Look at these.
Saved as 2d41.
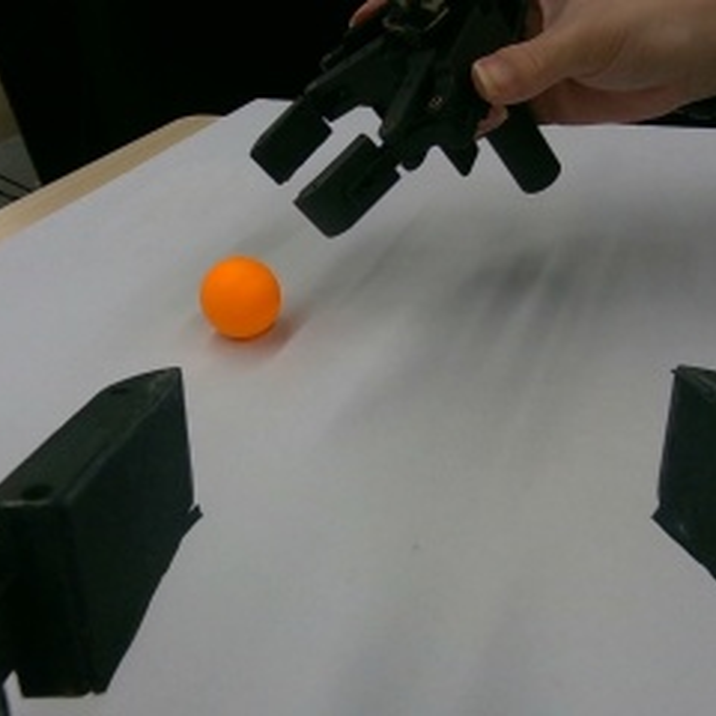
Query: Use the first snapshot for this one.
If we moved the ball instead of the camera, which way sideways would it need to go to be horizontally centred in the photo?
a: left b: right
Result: b
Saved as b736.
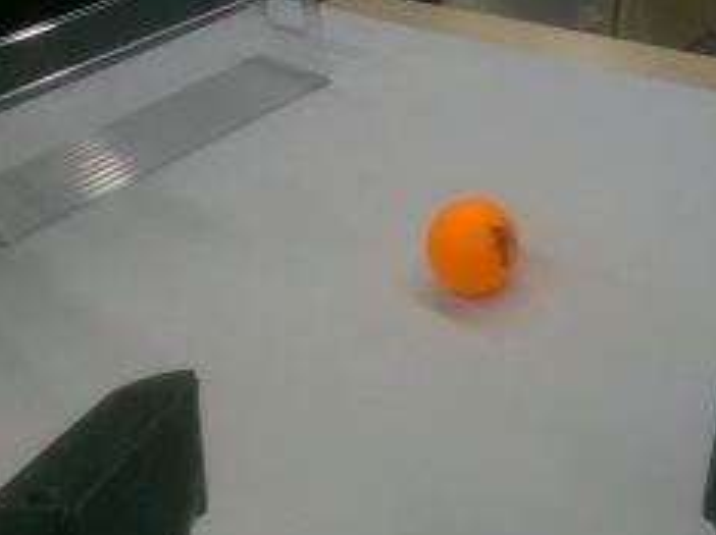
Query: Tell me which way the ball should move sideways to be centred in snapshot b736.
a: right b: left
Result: b
